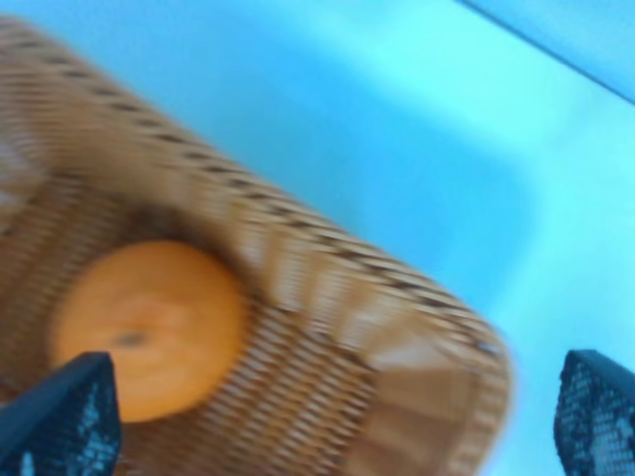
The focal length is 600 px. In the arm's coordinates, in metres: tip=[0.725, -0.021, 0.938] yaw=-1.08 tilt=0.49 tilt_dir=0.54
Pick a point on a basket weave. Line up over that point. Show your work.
Basket weave: pixel (369, 374)
Spot straight below the gripper: (335, 336)
Offset right in the picture ≈ 0.018 m
Offset up in the picture ≈ -0.021 m
Picture right, in the arm's axes = (cos(yaw), sin(yaw)) = (cos(-1.08), sin(-1.08)) = (0.471, -0.882)
Picture up, in the arm's axes = (-sin(yaw), cos(yaw)) = (0.882, 0.471)
Move = offset right × picture right + offset up × picture up = 0.018 × (0.471, -0.882) + (-0.021) × (0.882, 0.471) = (-0.010, -0.026) m
Target = tip + move = (0.725, -0.021) + (-0.010, -0.026) = (0.715, -0.047) m
Distance to move = √((-0.010)² + (-0.026)²) = 0.028 m
Lined up already (within 0.02 m)? 0.028 ≥ 0.02, so no
